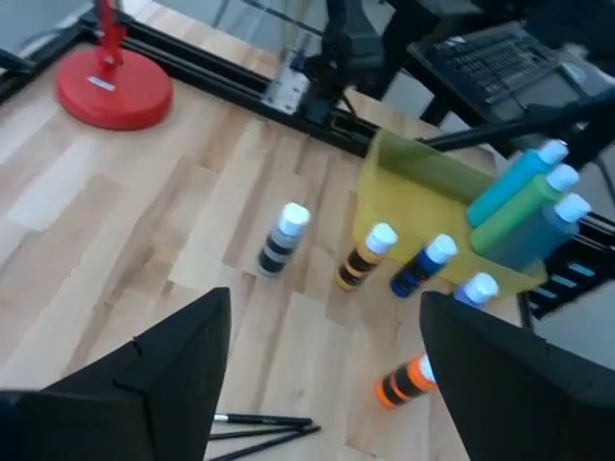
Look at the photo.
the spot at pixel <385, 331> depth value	489 mm
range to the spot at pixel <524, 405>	68 mm
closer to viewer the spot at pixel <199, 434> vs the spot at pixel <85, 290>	the spot at pixel <199, 434>
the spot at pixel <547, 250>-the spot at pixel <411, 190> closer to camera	the spot at pixel <547, 250>
